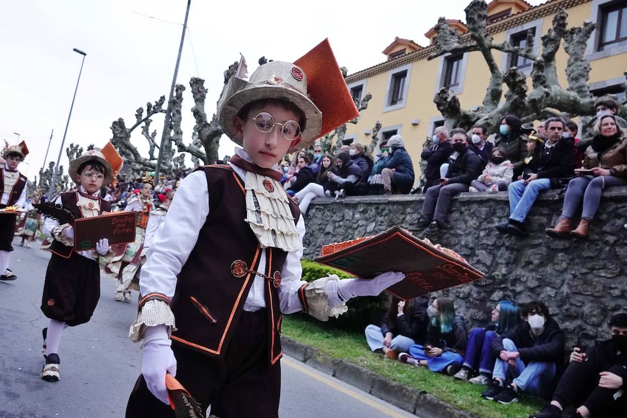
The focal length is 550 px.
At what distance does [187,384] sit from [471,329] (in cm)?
613

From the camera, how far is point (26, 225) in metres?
17.4

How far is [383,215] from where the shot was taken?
10.7 metres

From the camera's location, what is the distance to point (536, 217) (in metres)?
7.42

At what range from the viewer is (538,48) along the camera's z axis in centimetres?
2114

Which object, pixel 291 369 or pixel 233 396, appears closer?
pixel 233 396

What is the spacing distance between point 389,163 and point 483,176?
2.80m

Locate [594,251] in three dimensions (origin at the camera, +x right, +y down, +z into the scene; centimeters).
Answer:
(328, 50, 653)

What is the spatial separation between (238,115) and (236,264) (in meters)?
0.72

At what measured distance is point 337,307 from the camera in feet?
7.51

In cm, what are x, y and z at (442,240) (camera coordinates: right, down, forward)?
(208, 50, 898)

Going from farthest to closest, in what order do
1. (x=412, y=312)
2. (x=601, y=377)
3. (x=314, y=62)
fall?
(x=412, y=312) > (x=601, y=377) > (x=314, y=62)

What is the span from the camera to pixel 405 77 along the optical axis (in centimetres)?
2716

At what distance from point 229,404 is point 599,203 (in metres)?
5.95

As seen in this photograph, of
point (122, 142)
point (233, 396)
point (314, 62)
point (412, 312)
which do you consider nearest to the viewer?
point (233, 396)

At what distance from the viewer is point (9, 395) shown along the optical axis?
3863 mm

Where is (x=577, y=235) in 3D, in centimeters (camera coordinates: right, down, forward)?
(314, 32, 663)

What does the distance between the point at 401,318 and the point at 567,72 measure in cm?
886

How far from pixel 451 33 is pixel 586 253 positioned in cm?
839

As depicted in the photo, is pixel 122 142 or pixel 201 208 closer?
pixel 201 208

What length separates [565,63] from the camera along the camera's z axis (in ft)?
64.7

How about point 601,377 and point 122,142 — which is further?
point 122,142

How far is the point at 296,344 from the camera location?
716cm
